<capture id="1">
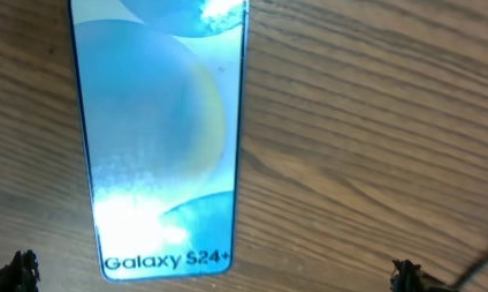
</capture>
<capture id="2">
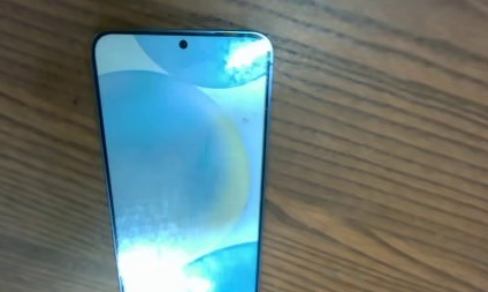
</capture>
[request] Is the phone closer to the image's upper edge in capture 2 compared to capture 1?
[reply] no
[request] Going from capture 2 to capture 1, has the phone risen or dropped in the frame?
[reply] risen
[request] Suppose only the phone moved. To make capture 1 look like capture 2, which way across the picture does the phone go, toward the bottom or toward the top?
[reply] toward the bottom
